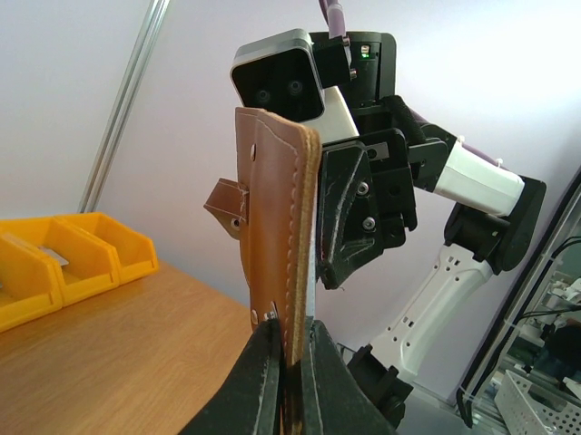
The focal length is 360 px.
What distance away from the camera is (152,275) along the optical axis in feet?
2.52

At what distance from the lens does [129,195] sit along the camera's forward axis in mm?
910

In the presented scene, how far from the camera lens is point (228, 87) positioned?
32.75 inches

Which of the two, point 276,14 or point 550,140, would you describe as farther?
point 276,14

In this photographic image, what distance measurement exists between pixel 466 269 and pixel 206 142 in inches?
24.77

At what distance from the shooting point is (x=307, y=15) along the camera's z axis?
77.9 centimetres

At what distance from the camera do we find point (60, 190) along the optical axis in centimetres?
83.7

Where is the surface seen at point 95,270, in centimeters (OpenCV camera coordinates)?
(-33.8, 9.8, 62.2)

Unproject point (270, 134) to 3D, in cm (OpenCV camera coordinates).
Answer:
(-0.5, -2.2, 9.7)

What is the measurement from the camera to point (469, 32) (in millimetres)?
702

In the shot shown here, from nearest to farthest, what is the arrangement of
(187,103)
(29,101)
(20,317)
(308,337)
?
(308,337)
(20,317)
(29,101)
(187,103)

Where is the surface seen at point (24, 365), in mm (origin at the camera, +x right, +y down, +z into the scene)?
(-317, 182, 425)

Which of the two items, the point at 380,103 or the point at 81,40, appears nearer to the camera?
the point at 380,103

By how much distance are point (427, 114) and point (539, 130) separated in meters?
0.22

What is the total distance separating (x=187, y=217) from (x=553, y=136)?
2.647 feet

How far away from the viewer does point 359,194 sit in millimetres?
189

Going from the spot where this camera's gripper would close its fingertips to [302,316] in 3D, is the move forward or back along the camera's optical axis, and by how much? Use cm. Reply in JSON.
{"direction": "back", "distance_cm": 1.9}

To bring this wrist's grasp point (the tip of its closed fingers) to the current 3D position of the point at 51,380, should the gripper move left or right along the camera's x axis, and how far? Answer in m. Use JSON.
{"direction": "left", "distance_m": 0.284}

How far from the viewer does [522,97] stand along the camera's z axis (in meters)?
0.69

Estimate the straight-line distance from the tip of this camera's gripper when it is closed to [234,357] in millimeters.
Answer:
573

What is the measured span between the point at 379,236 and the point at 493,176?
0.890ft

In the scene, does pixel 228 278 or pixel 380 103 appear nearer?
pixel 380 103

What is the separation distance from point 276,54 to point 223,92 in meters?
0.71

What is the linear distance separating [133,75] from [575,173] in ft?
3.25

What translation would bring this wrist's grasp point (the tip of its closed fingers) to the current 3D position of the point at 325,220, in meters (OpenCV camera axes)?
(0.016, -0.031, 0.063)

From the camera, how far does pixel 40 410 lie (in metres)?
0.38

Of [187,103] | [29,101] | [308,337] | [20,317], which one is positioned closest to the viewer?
[308,337]
